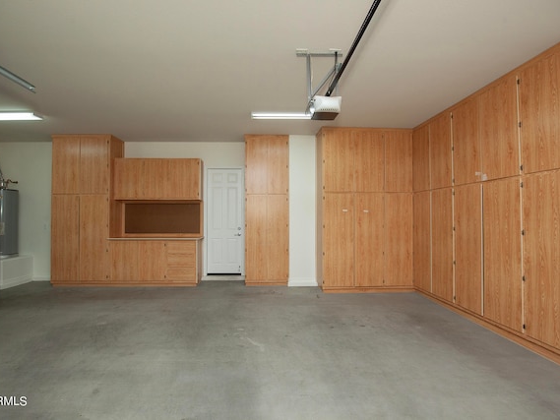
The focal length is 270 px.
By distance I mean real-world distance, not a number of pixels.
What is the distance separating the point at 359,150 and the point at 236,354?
4.16 m

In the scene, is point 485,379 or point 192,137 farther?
point 192,137

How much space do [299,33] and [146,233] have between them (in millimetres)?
5275

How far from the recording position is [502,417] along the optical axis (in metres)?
2.02

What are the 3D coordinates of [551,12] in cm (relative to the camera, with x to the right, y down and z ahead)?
(224, -164, 232)

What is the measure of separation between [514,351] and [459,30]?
10.9ft

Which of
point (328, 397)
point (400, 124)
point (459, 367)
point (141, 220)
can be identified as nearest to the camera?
point (328, 397)

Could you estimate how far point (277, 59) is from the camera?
2.88 m

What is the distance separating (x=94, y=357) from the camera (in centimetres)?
271

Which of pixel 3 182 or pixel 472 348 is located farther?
pixel 3 182

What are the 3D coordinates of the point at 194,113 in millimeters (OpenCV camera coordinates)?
(-1421, -1595, 4419)

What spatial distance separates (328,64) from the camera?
300cm

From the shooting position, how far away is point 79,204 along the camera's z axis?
546cm

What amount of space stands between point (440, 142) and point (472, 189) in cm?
109

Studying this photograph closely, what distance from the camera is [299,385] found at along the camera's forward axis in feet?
7.68

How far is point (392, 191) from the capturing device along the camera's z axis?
5.35m

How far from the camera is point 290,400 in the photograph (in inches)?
84.3

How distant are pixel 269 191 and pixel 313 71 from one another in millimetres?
2820

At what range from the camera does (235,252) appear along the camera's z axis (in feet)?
20.6

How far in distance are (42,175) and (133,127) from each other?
2872mm

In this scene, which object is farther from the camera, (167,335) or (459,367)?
(167,335)

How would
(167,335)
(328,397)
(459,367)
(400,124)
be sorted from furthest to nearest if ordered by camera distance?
(400,124)
(167,335)
(459,367)
(328,397)

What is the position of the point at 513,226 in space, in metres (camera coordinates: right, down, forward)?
(2.70, 0.19, 3.24)
